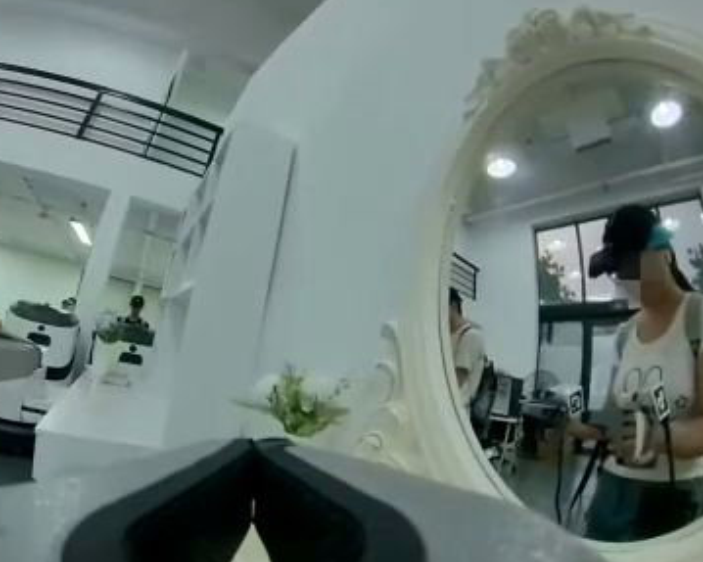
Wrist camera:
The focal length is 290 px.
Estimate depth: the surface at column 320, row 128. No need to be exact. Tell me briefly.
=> That's 1.0 metres.
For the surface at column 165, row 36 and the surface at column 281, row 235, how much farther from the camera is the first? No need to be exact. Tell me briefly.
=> It's 2.0 metres deeper.
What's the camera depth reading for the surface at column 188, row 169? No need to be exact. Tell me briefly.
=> Its depth is about 3.0 metres.
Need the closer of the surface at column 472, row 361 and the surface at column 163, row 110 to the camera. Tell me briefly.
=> the surface at column 472, row 361
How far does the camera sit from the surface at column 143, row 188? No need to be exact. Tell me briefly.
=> Around 2.6 metres.
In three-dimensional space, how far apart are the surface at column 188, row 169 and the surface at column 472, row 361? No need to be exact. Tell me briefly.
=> About 3.6 metres, straight-line.
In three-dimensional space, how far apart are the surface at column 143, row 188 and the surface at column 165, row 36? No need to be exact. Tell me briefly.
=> Estimated: 2.7 metres.
